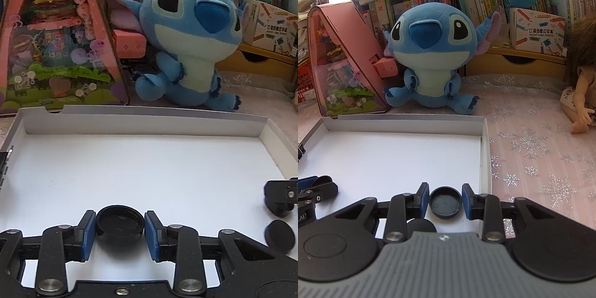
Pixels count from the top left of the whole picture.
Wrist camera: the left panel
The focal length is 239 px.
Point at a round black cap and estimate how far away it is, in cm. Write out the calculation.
Pixel: (120, 224)
Edge pixels: (120, 205), (120, 245)
Span in the image = 245 - 205 = 40 px
True span ≈ 2.9 cm
Depth = focal length · true span / span in the image = 239 · 2.9 / 40 = 17.3 cm
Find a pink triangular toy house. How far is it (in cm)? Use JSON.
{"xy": [56, 44], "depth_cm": 25.2}
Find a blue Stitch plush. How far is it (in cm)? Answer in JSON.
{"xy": [190, 37], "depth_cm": 25.0}
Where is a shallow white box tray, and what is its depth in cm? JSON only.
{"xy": [143, 123], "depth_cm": 25.6}
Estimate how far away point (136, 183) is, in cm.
21.0
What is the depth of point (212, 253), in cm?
9.3
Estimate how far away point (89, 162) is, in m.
0.224
